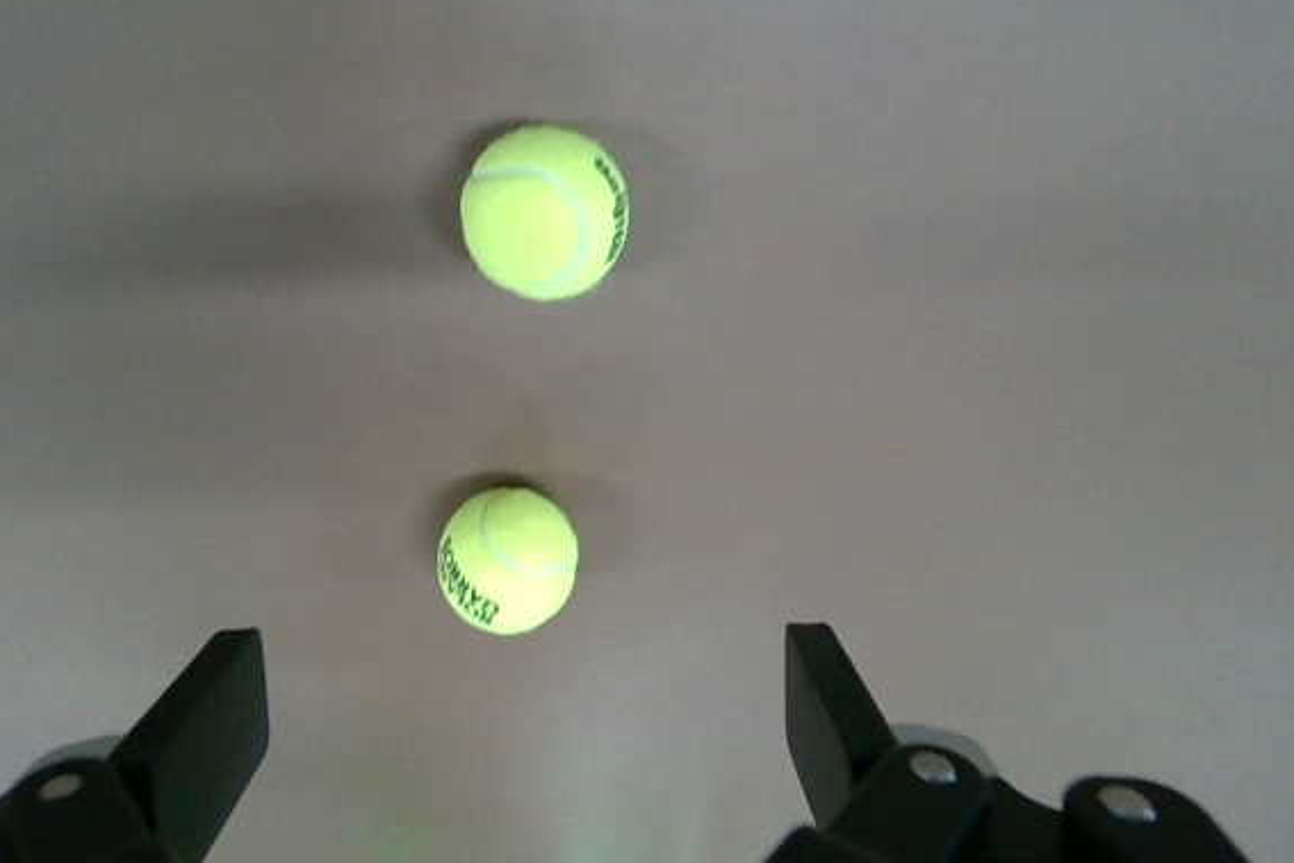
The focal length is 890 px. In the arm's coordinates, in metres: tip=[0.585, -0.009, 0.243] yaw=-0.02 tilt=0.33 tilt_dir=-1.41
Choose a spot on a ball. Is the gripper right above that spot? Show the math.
Ball: pixel (545, 196)
Going straight down, the gripper lands at: (519, 266)
Offset right in the picture ≈ 0.010 m
Offset up in the picture ≈ 0.027 m
Picture right, in the arm's axes = (cos(yaw), sin(yaw)) = (cos(-0.02), sin(-0.02)) = (1.000, -0.020)
Picture up, in the arm's axes = (-sin(yaw), cos(yaw)) = (0.020, 1.000)
Move = offset right · picture right + offset up · picture up = 0.010 · (1.000, -0.020) + 0.027 · (0.020, 1.000) = (0.011, 0.027) m
Target = tip + move = (0.585, -0.009) + (0.011, 0.027) = (0.596, 0.018) m
Distance to move = √(0.011² + 0.027²) = 0.029 m
Lined up (within 0.02 m)? 0.029 ≥ 0.02, so no
